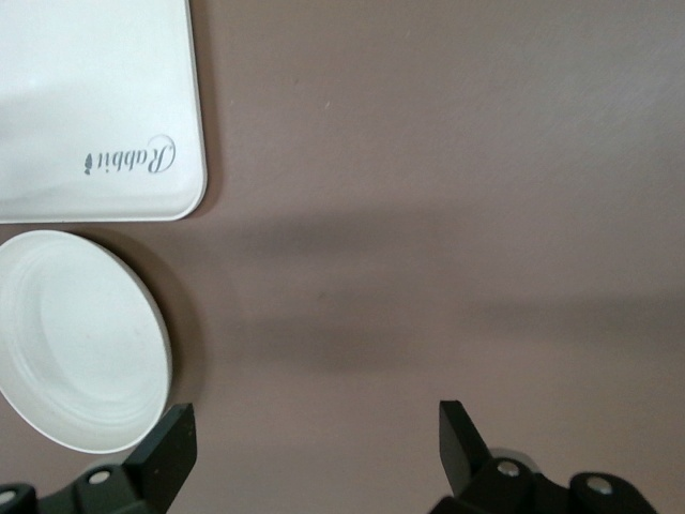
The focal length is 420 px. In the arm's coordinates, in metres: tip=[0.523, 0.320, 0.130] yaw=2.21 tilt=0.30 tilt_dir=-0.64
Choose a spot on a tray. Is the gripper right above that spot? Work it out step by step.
Tray: at (96, 106)
Where the gripper would land: (381, 308)
Error right in the image ≈ -0.216 m
Error up in the image ≈ 0.145 m
Image right, in the arm's axes = (cos(yaw), sin(yaw)) = (cos(2.21), sin(2.21)) = (-0.597, 0.803)
Image up, in the arm's axes = (-sin(yaw), cos(yaw)) = (-0.803, -0.597)
Move = error right × image right + error up × image up = -0.216 × (-0.597, 0.803) + 0.145 × (-0.803, -0.597) = (0.013, -0.260) m
Goal = tip + move = (0.523, 0.320) + (0.013, -0.260) = (0.536, 0.060) m
Length of the move = √(0.013² + (-0.260)²) = 0.260 m
Lined up (within 0.02 m)? 0.260 ≥ 0.02, so no
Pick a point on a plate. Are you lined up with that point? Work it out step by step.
Plate: at (75, 343)
Where the gripper would land: (381, 308)
Error right in the image ≈ -0.273 m
Error up in the image ≈ -0.051 m
Image right, in the arm's axes = (cos(yaw), sin(yaw)) = (cos(2.21), sin(2.21)) = (-0.597, 0.803)
Image up, in the arm's axes = (-sin(yaw), cos(yaw)) = (-0.803, -0.597)
Move = error right × image right + error up × image up = -0.273 × (-0.597, 0.803) + (-0.051) × (-0.803, -0.597) = (0.204, -0.189) m
Goal = tip + move = (0.523, 0.320) + (0.204, -0.189) = (0.727, 0.131) m
Length of the move = √(0.204² + (-0.189)²) = 0.278 m
Lined up (within 0.02 m)? 0.278 ≥ 0.02, so no
